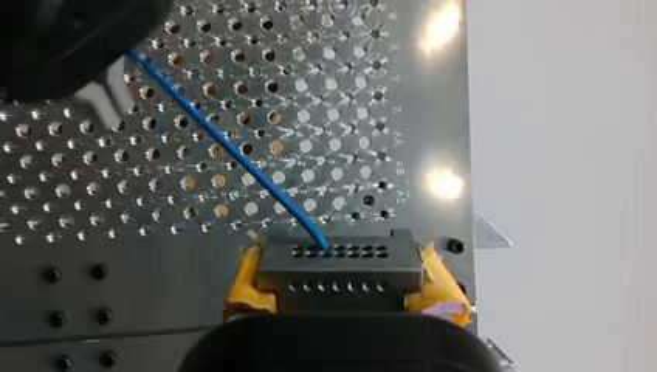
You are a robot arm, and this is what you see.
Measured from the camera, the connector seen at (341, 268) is 12 centimeters away.
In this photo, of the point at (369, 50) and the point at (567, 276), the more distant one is the point at (567, 276).
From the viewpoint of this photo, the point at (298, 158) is 31 centimeters away.
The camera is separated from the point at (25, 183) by 30 centimeters.
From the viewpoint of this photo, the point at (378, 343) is 8 centimeters away.
